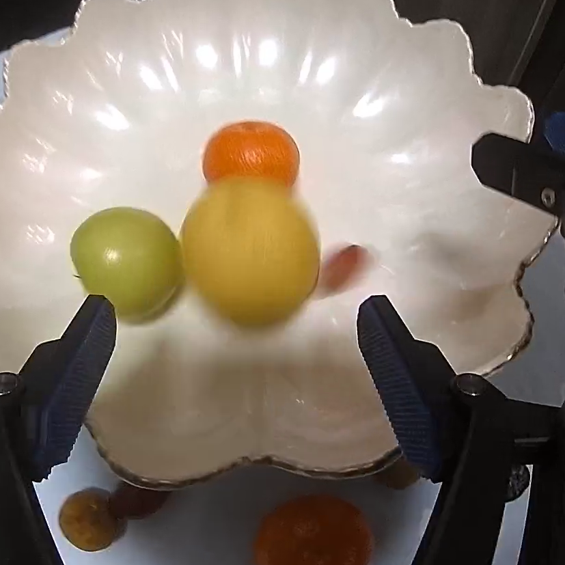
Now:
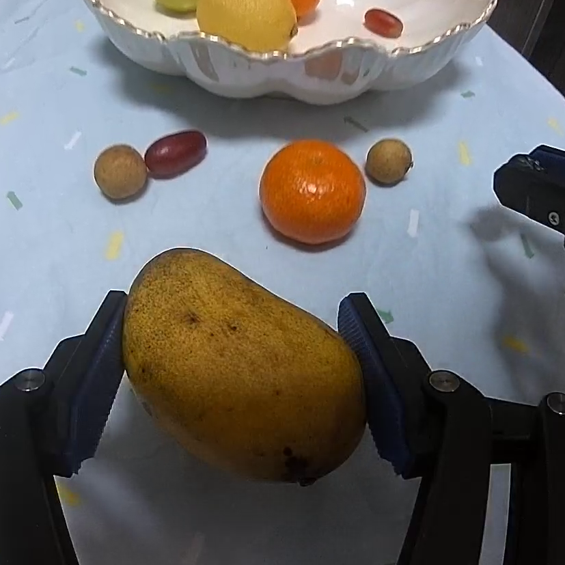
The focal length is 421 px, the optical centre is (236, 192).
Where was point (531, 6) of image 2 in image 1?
[524, 27]
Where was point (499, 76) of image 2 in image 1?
hidden
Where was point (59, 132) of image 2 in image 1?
out of view
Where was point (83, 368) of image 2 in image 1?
on the gripper
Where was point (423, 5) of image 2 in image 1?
[437, 144]
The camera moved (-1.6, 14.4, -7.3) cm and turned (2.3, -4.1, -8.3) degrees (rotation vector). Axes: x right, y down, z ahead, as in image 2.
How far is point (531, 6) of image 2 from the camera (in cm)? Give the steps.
Match in image 1: (524, 27)
Lens distortion: too large to triangulate
Depth ~ 48.8 cm
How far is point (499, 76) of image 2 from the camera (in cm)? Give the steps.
Match in image 1: hidden, so can't triangulate
Depth ~ 25.8 cm
